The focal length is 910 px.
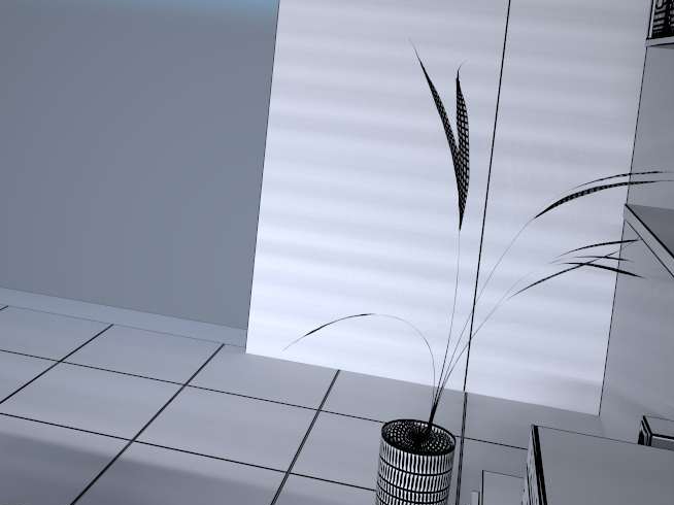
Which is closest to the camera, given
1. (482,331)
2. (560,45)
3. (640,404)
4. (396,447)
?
(396,447)

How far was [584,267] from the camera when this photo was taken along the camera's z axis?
4230mm

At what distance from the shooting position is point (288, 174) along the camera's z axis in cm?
437

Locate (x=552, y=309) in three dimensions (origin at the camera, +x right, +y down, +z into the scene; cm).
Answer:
(98, 25, 429)

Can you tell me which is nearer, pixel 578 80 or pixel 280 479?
pixel 280 479

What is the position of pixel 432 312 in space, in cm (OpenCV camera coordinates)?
(44, 27, 439)

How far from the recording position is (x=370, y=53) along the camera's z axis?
4184mm

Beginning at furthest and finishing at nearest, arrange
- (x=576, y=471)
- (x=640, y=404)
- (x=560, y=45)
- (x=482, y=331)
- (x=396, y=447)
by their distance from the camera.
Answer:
(x=482, y=331) > (x=560, y=45) > (x=640, y=404) > (x=396, y=447) > (x=576, y=471)

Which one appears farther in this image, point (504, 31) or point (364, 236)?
point (364, 236)

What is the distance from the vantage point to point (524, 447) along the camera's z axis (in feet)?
12.8

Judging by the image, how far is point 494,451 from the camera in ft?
12.6

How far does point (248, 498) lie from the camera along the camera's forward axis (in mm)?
3225

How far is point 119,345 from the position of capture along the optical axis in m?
4.48

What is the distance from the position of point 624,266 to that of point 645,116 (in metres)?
0.66

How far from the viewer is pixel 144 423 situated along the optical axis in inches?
145

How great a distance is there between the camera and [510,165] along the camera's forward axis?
4.19 metres

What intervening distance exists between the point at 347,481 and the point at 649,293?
129 cm

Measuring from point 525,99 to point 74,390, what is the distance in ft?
7.69

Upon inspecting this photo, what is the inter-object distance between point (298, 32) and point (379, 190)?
84cm

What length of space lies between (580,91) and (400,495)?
2.14m

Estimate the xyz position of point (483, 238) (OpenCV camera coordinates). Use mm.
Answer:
(675, -70, 4279)

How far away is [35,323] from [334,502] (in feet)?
6.89
